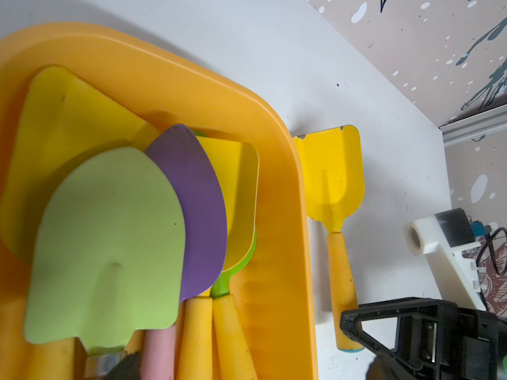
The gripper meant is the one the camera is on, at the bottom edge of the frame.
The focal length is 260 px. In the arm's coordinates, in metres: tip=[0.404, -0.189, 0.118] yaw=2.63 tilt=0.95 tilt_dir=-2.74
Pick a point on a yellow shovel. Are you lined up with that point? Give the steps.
Yellow shovel: pixel (328, 149)
Where the gripper would land if it went straight down: (168, 332)
Offset right in the image ≈ 0.149 m
Offset up in the image ≈ 0.148 m
Image right, in the arm's axes = (cos(yaw), sin(yaw)) = (cos(2.63), sin(2.63)) = (-0.872, 0.490)
Image up, in the arm's axes = (-sin(yaw), cos(yaw)) = (-0.490, -0.872)
Move = offset right × image right + offset up × image up = 0.149 × (-0.872, 0.490) + 0.148 × (-0.490, -0.872) = (-0.202, -0.056) m
New position = tip + move = (0.404, -0.189) + (-0.202, -0.056) = (0.202, -0.245) m
Distance to move = √((-0.202)² + (-0.056)²) = 0.210 m
Lined up (within 0.02 m)? 0.210 ≥ 0.02, so no
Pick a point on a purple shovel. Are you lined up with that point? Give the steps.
Purple shovel: pixel (176, 153)
Where the gripper would land if it went straight down: (168, 332)
Offset right in the image ≈ -0.011 m (measured in the arm's xy plane; from this camera angle, the point appears right of the landing spot)
Offset up in the image ≈ 0.095 m
Image right, in the arm's axes = (cos(yaw), sin(yaw)) = (cos(2.63), sin(2.63)) = (-0.872, 0.490)
Image up, in the arm's axes = (-sin(yaw), cos(yaw)) = (-0.490, -0.872)
Move = offset right × image right + offset up × image up = -0.011 × (-0.872, 0.490) + 0.095 × (-0.490, -0.872) = (-0.037, -0.088) m
New position = tip + move = (0.404, -0.189) + (-0.037, -0.088) = (0.367, -0.277) m
Distance to move = √((-0.037)² + (-0.088)²) = 0.095 m
Lined up (within 0.02 m)? 0.095 ≥ 0.02, so no
